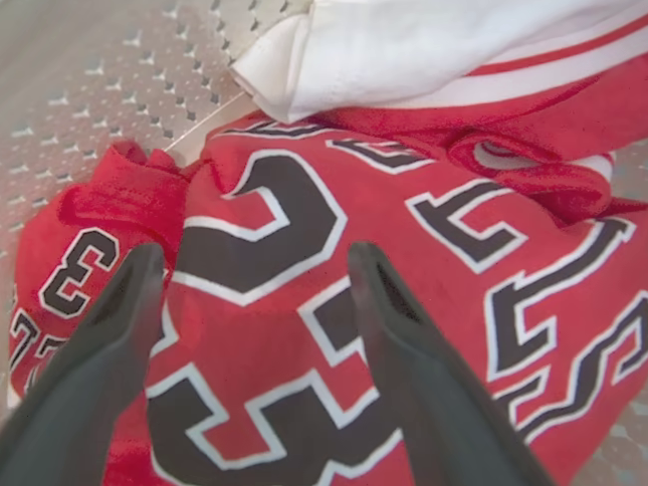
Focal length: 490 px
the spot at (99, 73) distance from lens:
0.15 meters
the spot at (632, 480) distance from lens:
0.17 meters
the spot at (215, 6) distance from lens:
0.15 meters
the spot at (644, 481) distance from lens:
0.17 meters
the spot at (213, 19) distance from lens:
0.16 meters
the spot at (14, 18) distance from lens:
0.10 meters
